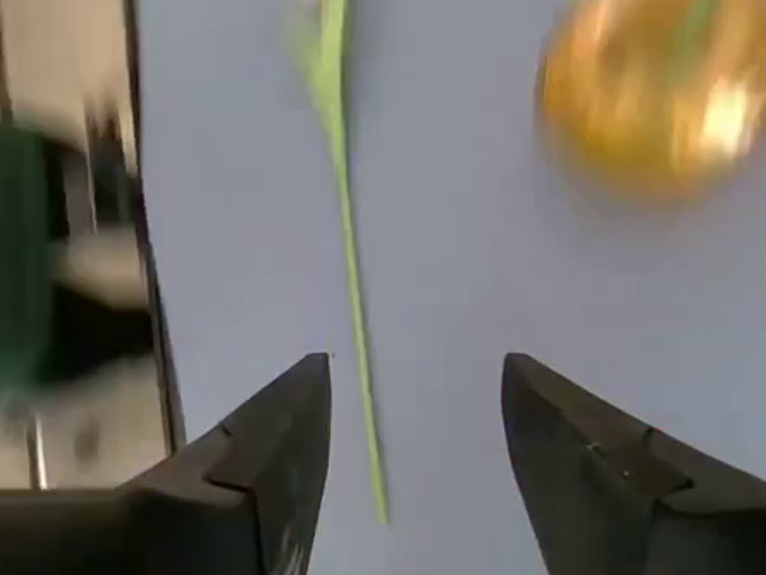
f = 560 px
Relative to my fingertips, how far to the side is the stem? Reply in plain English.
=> Something like 0.8 inches to the left.
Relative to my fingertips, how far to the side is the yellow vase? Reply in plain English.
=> Something like 2.7 inches to the right.
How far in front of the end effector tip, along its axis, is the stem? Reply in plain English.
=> 7.4 inches forward.
